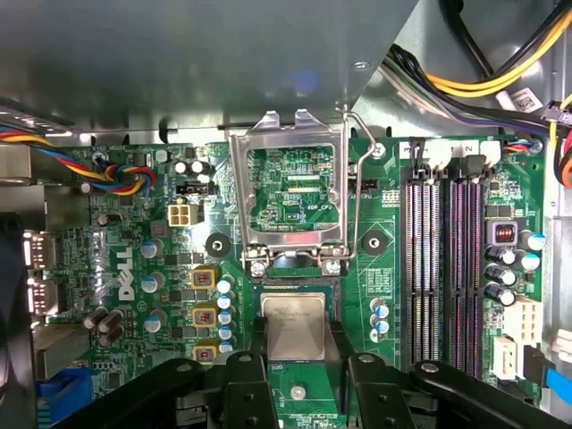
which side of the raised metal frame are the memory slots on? to its right
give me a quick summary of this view A black gripper is over a green Dell motherboard inside a metal computer case, with a silver-topped chip between its fingers.
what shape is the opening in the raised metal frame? It's roughly rectangular.
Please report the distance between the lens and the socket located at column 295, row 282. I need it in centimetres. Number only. 16.9
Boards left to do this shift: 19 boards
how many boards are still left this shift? 19 boards
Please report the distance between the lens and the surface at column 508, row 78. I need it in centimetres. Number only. 12.2
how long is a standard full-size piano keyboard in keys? 88 keys
